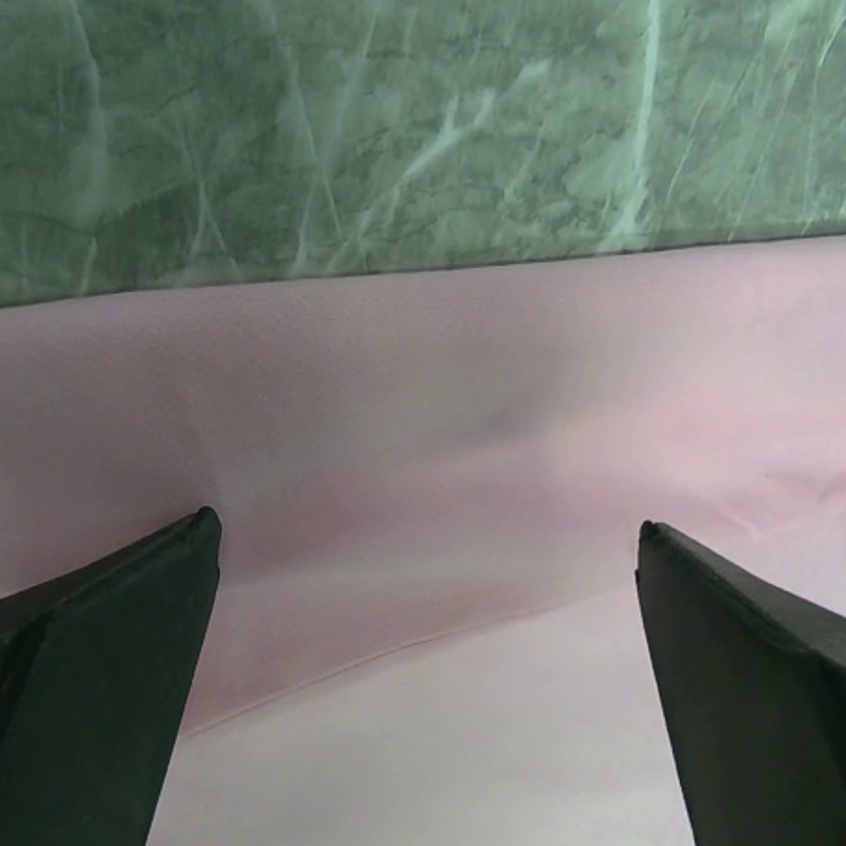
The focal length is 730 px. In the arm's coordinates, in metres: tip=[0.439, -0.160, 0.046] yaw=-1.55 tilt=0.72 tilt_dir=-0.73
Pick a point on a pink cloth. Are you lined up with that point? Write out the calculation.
Pink cloth: at (431, 457)
Going straight down, the gripper lands at: (365, 479)
Error right in the image ≈ 0.018 m
Error up in the image ≈ 0.003 m
Image right, in the arm's axes = (cos(yaw), sin(yaw)) = (cos(-1.55), sin(-1.55)) = (0.021, -1.000)
Image up, in the arm's axes = (-sin(yaw), cos(yaw)) = (1.000, 0.021)
Move = error right * image right + error up * image up = 0.018 * (0.021, -1.000) + 0.003 * (1.000, 0.021) = (0.003, -0.018) m
Goal = tip + move = (0.439, -0.160) + (0.003, -0.018) = (0.442, -0.178) m
Distance to move = sqrt(0.003^2 + (-0.018)^2) = 0.018 m
Lined up (within 0.02 m)? 0.018 < 0.02, so yes
